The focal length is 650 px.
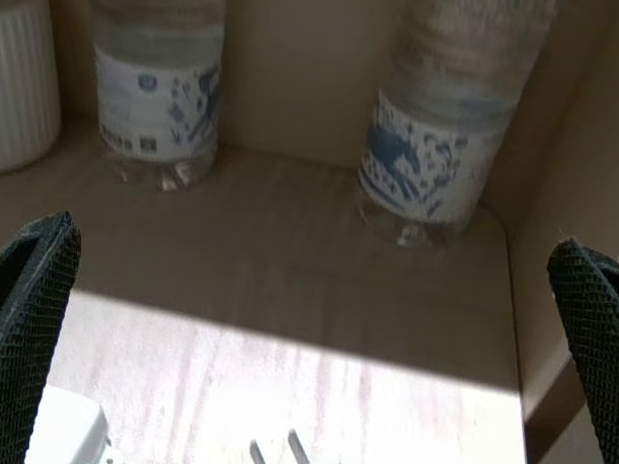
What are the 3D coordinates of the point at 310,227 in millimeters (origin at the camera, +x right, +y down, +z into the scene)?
(0, -2, 383)

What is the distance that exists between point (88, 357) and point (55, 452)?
7.1cm

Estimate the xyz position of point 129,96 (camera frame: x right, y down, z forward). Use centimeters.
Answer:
(-9.4, -6.9, 33.7)

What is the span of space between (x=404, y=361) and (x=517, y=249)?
108 millimetres

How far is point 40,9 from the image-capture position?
347mm

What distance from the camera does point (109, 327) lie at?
302mm

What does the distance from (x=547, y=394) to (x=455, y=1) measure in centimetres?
17.7

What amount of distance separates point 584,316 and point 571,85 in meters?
0.281

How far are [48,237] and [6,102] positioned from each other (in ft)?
0.880

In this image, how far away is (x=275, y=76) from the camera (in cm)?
39.8

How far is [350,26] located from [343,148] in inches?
3.02

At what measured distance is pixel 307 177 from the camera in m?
0.417

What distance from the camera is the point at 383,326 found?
331mm

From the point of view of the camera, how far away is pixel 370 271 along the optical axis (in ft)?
1.184

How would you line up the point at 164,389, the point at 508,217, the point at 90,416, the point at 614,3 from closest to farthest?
the point at 90,416 < the point at 164,389 < the point at 614,3 < the point at 508,217

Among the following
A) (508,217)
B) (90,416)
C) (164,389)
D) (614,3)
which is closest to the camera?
(90,416)

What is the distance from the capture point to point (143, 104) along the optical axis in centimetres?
33.6

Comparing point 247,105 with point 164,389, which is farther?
point 247,105

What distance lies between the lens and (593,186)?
0.306 metres

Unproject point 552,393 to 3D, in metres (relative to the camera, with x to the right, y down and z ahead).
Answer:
(0.104, 0.070, 0.286)

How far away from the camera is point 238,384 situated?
0.955ft

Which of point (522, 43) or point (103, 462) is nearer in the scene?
point (103, 462)
